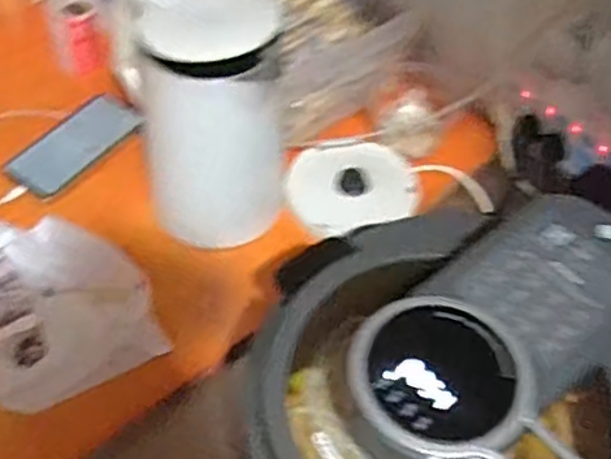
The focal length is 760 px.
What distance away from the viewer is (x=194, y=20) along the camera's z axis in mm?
697

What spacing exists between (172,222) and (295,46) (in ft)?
0.936

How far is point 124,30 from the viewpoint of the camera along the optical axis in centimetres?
73.5

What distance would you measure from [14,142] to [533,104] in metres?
0.601

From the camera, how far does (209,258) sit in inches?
32.69

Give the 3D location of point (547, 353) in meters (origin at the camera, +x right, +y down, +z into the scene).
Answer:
(0.167, 0.085, 0.520)

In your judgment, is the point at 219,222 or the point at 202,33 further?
the point at 219,222

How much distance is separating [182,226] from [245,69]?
0.741ft

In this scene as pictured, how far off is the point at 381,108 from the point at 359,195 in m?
0.140

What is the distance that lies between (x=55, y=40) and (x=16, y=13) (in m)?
0.119

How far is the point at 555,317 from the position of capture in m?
0.540

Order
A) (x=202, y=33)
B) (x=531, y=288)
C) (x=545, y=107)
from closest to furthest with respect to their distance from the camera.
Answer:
(x=531, y=288)
(x=202, y=33)
(x=545, y=107)

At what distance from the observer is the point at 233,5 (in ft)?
2.322

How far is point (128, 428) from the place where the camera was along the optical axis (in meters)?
0.710

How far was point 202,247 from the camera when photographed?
0.838 meters

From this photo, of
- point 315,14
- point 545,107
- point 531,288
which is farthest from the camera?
point 315,14

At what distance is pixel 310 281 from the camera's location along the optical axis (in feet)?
1.999

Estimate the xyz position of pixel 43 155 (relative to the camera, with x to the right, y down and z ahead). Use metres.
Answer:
(-0.305, -0.086, 0.888)

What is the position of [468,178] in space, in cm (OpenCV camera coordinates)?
(19.7, -6.1, 92.1)

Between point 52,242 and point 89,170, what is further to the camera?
point 89,170

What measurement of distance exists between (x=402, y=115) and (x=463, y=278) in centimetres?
42.5

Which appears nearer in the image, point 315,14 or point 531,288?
point 531,288

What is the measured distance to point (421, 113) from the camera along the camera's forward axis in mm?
945
